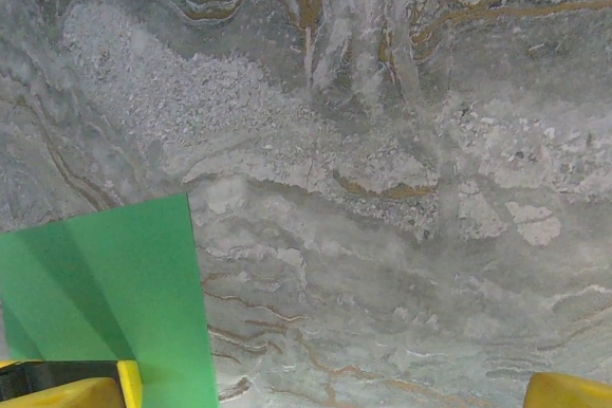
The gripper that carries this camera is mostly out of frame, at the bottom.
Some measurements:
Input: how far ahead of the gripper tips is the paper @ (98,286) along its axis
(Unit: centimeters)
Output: 12.7 cm
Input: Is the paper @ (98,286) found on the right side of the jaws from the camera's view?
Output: no
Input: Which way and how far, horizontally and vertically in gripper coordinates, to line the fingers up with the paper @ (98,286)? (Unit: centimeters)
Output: 12.4 cm to the left / 4.9 cm down
